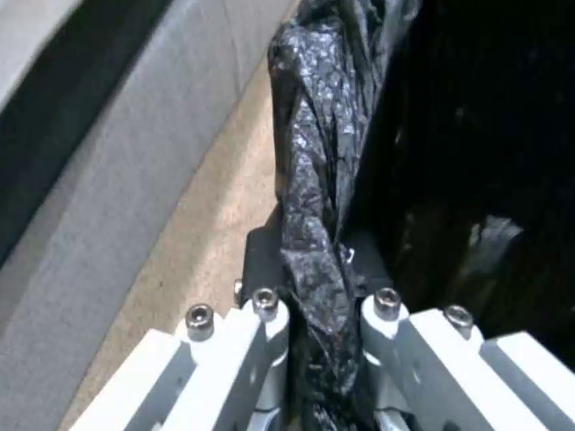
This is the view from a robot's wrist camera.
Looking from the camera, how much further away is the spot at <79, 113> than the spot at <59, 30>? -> Around 1.6 inches
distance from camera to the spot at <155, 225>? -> Around 17.0 inches
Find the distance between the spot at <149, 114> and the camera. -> Around 14.7 inches
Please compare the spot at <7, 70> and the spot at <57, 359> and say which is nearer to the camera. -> The spot at <7, 70>
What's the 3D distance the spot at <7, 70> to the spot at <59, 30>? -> Around 2.0 inches
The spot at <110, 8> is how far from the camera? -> Around 11.6 inches
